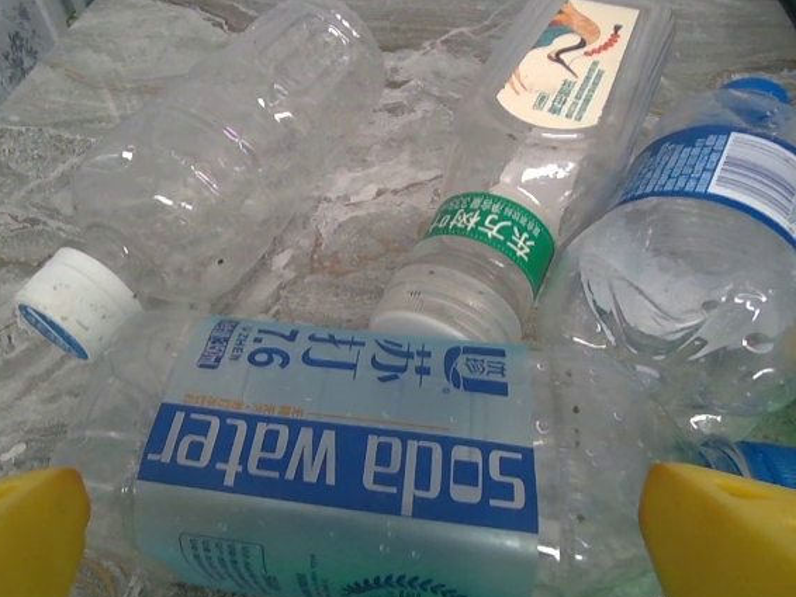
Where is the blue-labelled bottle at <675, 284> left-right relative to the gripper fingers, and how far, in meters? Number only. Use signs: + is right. 0.081
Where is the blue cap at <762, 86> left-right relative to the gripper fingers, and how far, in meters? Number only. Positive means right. 0.152
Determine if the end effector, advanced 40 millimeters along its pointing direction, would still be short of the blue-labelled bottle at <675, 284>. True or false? True.
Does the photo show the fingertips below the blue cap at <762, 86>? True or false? True.
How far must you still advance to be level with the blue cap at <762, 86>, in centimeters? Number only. 15.2
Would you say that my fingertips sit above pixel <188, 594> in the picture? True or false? True.
